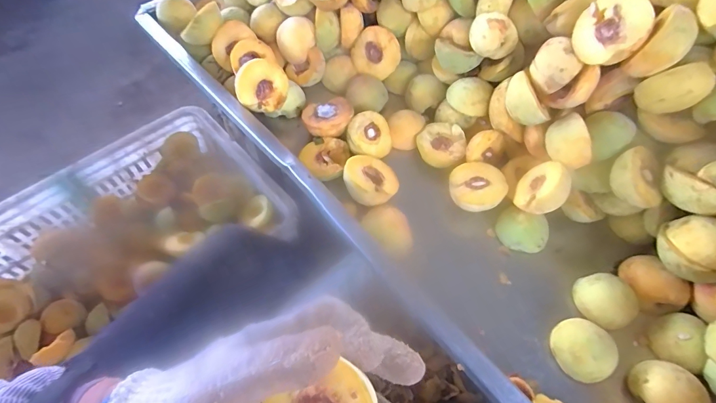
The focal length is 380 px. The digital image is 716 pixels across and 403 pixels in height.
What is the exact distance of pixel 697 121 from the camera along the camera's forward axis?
0.406m

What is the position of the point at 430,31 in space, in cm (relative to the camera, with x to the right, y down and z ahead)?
(10.5, -24.6, 55.1)

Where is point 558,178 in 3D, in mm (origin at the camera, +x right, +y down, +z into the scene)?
(219, -25, 415)

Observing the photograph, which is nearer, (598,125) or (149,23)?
(598,125)

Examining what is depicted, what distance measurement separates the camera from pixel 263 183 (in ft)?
2.284

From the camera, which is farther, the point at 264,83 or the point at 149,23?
the point at 149,23

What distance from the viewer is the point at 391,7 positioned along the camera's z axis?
0.553 metres

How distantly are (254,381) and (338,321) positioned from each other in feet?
0.175

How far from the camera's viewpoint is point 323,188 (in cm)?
46.1

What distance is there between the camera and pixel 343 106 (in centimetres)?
54.2

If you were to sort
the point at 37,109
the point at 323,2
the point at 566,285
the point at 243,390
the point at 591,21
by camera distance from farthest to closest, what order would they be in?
the point at 37,109 > the point at 323,2 > the point at 566,285 > the point at 591,21 > the point at 243,390

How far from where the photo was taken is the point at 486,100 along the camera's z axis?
50.5 centimetres

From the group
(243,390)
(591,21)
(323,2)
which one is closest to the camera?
(243,390)

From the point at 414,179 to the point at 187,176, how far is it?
0.448 metres

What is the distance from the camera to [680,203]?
389 millimetres

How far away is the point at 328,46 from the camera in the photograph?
58.5cm

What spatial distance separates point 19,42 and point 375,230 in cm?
151.1

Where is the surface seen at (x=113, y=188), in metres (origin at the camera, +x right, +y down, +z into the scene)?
(-0.483, -0.025, 0.754)

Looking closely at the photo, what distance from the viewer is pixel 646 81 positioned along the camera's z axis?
1.265 ft

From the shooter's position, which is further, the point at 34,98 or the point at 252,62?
the point at 34,98

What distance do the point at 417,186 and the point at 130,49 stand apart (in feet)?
3.979

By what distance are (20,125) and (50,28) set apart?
0.410 m

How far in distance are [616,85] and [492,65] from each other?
15.0cm
